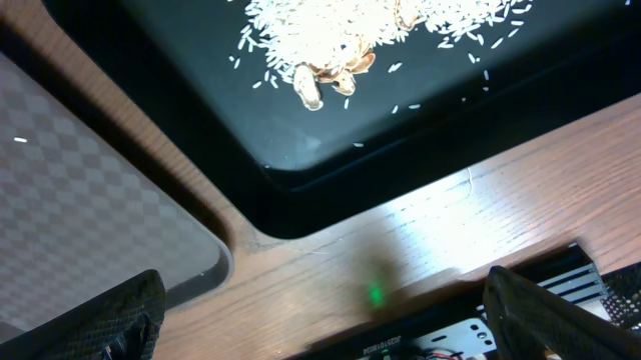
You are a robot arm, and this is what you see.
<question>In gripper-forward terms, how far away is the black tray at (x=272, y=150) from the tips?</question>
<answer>approx. 0.136 m</answer>
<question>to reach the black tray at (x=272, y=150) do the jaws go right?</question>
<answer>no</answer>
